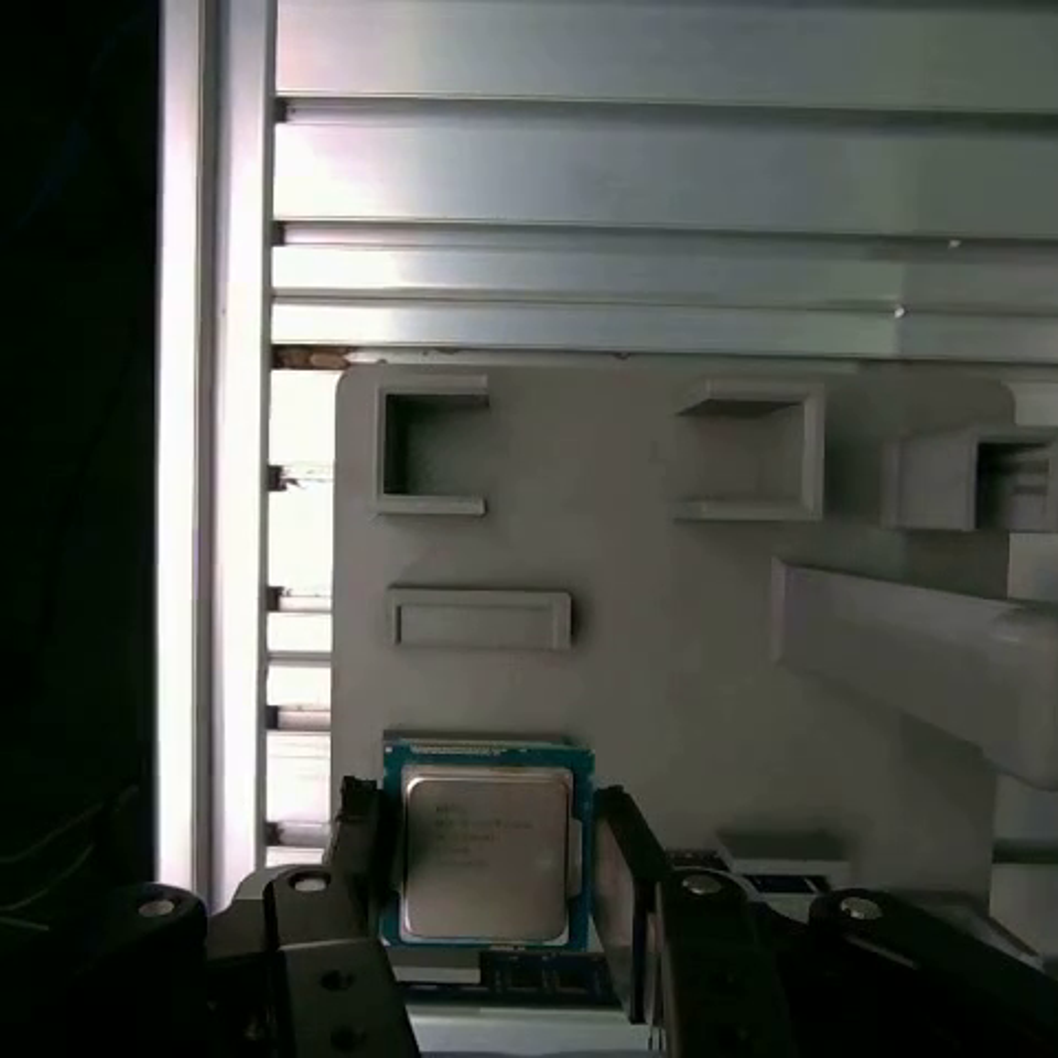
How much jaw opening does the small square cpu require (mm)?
32 millimeters
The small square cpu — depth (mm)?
154 millimeters
